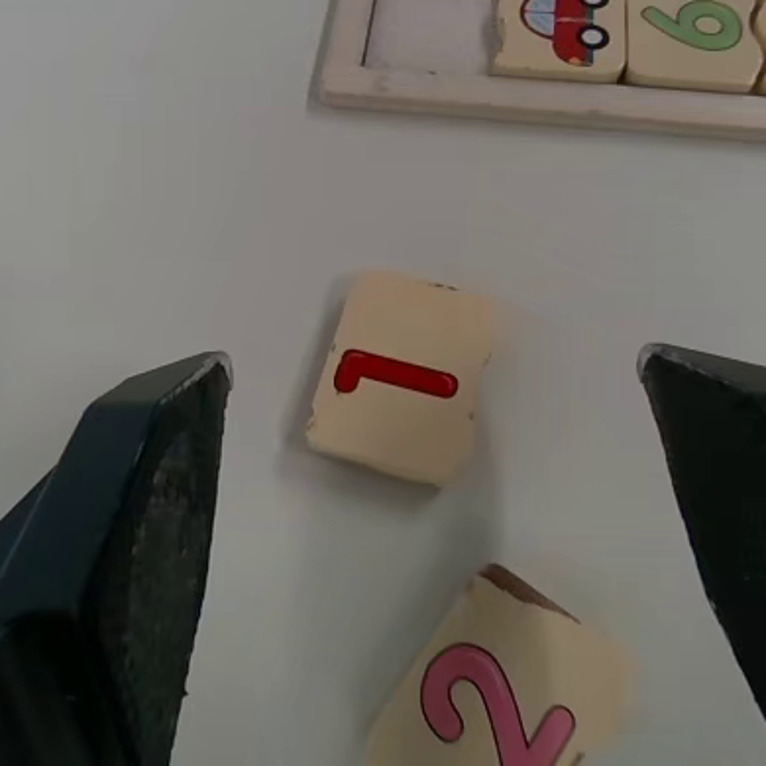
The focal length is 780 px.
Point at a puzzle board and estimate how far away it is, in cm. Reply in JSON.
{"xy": [429, 10], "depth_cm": 17.4}
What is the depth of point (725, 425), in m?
0.077
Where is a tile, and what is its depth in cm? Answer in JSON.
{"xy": [690, 10], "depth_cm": 16.9}
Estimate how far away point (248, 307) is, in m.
0.142
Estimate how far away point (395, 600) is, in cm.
11.8
